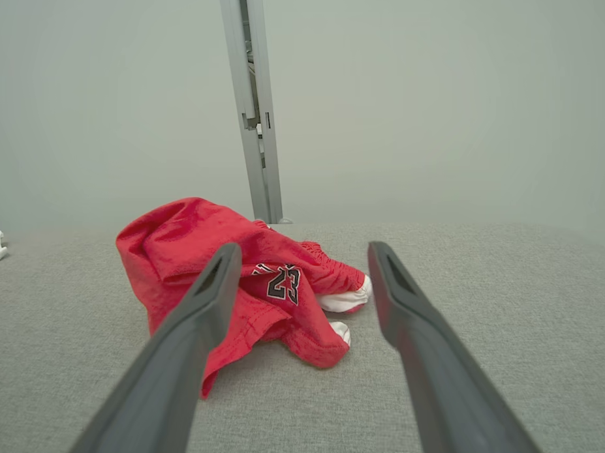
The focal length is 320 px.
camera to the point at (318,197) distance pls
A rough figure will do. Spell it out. seven hundred ninety millimetres
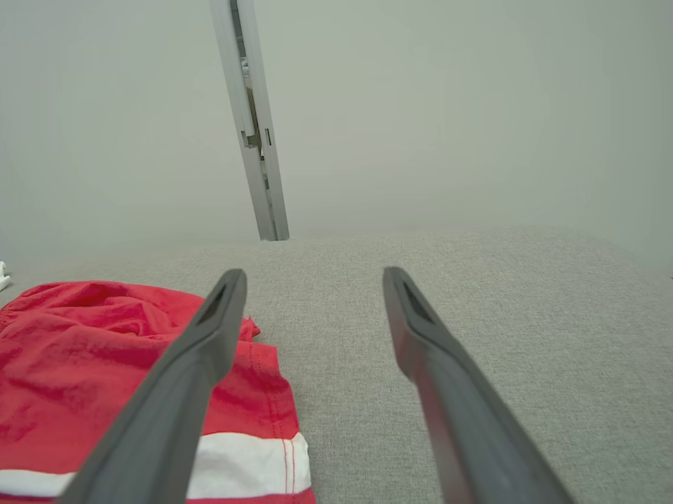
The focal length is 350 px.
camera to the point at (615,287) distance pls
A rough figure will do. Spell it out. three hundred sixty-seven millimetres
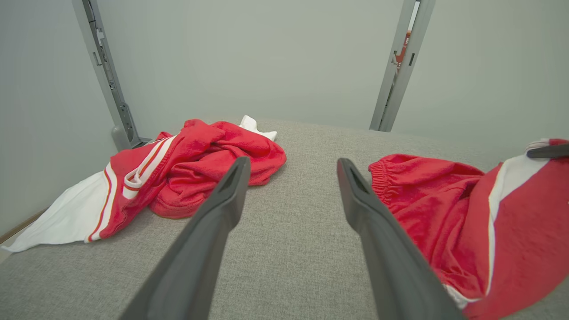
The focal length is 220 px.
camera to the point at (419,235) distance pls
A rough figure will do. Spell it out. two hundred eight millimetres
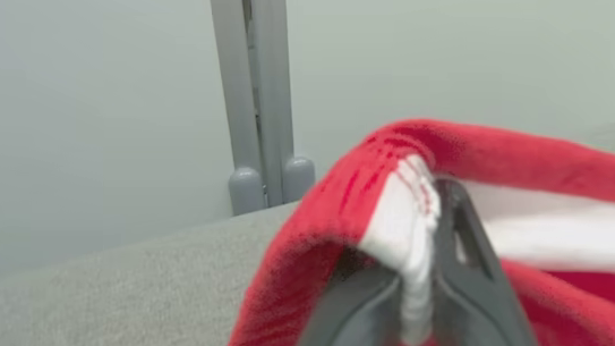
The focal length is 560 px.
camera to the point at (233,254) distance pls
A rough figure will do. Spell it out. three hundred seventy-three millimetres
